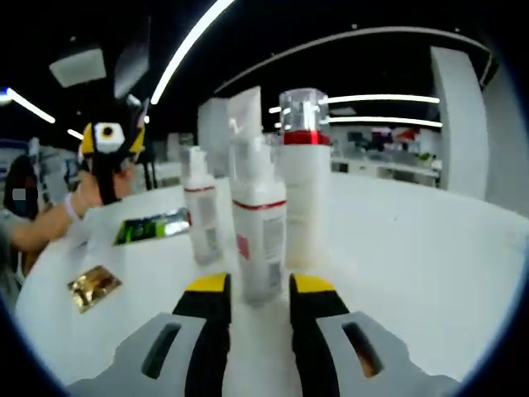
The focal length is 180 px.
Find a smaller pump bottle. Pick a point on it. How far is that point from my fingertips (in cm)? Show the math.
Where the fingertips would meet: pixel (277, 270), depth ≈ 12.8 cm
Smaller pump bottle: pixel (201, 216), depth ≈ 16.2 cm
Ahead = object depth - fingertip depth = 16.2 - 12.8 = 3.4 cm
Right of the fingertips ≈ -7.0 cm
Down from the fingertips ≈ -3.8 cm
Distance = sqrt(ahead^2 + right^2 + down^2) = sqrt(3.4^2 + (-7.0)^2 + (-3.8)^2) = 8.7 cm
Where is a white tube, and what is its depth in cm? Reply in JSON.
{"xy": [245, 112], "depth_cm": 17.3}
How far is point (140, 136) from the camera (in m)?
0.18
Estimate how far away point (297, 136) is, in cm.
13.3
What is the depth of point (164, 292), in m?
0.13
